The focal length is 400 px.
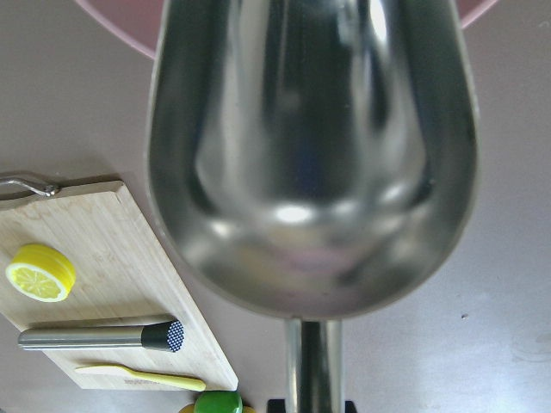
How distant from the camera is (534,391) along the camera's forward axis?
0.457 metres

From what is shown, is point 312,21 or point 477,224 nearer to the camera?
point 312,21

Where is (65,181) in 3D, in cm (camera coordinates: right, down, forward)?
(-18.1, -2.0, 34.2)

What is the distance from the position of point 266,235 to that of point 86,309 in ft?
1.299

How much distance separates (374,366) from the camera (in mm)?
466

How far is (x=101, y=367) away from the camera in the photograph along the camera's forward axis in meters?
0.502

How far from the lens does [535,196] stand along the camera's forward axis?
293 millimetres

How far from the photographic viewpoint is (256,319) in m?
0.434

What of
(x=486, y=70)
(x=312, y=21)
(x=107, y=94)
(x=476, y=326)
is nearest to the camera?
(x=312, y=21)

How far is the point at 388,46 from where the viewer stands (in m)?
0.103

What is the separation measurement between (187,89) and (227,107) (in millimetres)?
13

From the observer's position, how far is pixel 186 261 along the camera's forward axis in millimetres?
116

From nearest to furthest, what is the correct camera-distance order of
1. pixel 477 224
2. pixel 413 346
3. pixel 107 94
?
1. pixel 107 94
2. pixel 477 224
3. pixel 413 346

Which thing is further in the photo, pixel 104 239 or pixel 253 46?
pixel 104 239

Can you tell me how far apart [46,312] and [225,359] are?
21.3 centimetres

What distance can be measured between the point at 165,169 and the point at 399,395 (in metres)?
0.497

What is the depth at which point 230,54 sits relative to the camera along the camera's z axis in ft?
0.330

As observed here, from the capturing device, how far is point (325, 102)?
0.329ft

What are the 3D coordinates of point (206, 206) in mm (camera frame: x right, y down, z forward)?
(-20, 0, 111)

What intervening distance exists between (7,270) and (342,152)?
1.255 ft

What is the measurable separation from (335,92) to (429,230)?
48 millimetres

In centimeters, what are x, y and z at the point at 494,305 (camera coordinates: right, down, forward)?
(20.5, 9.4, 37.3)
